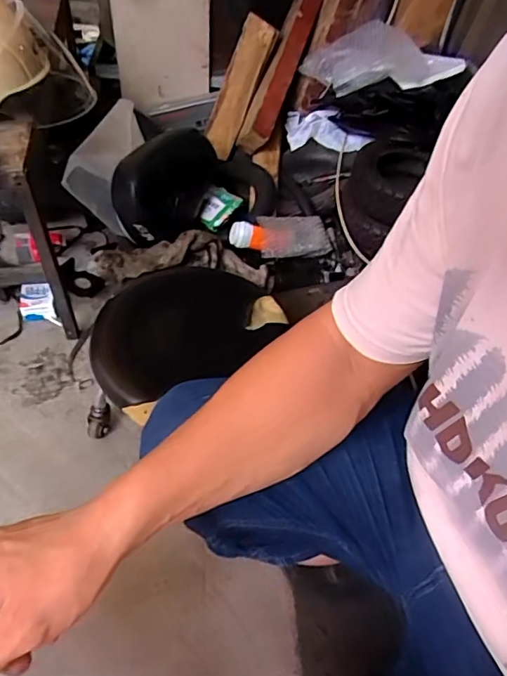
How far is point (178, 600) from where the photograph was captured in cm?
75.8

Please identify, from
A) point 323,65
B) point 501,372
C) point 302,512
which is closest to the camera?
point 501,372

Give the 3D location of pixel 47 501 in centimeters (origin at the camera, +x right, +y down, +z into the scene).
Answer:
(-32.8, 26.0, 82.8)

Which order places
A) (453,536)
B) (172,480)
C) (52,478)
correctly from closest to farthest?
(172,480)
(453,536)
(52,478)

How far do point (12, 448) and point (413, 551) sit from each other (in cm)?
68.3

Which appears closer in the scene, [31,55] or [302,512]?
[302,512]

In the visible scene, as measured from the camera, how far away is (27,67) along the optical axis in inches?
33.56

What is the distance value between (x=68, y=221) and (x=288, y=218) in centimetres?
54.2

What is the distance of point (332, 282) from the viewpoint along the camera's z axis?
116.2cm

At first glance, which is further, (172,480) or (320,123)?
(320,123)

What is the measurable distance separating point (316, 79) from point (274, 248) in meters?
0.459

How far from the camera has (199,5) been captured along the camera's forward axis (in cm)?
130.9

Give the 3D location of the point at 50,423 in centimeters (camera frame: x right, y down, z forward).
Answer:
(-35.7, 15.0, 91.7)

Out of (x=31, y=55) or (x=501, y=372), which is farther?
(x=31, y=55)

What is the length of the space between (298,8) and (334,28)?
119mm

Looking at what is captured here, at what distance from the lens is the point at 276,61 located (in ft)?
4.360

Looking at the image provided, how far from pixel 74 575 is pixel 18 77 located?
814 millimetres

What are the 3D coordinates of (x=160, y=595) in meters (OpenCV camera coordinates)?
(-0.135, 0.374, 0.756)

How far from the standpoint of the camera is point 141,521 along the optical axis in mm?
349

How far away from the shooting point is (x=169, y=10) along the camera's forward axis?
1301 mm

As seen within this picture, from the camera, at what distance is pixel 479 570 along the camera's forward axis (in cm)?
37.9

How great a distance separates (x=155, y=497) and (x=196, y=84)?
1347mm

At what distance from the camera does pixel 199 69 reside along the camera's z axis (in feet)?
4.606
